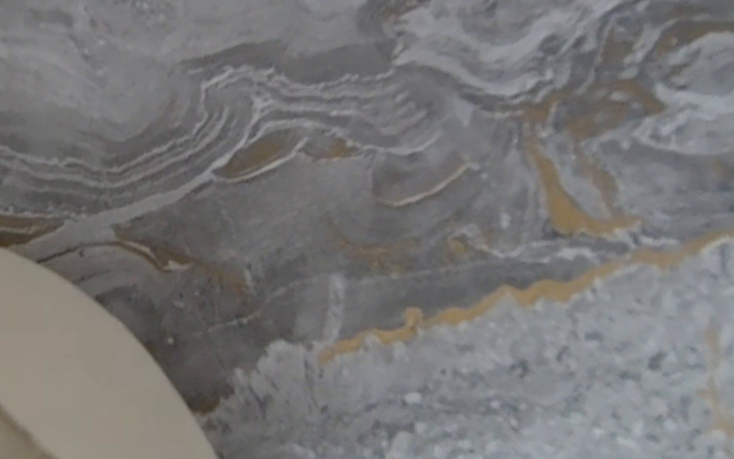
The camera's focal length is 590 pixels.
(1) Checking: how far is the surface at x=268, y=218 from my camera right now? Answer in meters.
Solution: 0.110 m
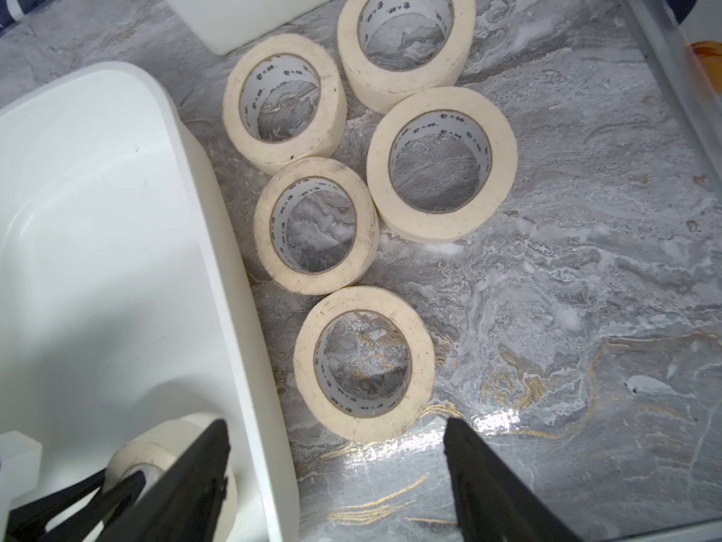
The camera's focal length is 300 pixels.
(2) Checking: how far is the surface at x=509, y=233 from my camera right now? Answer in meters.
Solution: 0.276 m
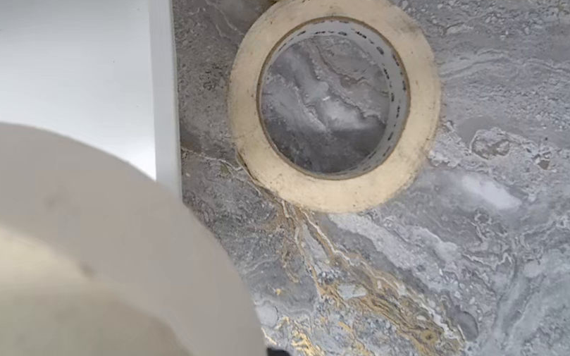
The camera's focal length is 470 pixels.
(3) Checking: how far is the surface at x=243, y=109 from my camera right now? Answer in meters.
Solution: 0.254 m
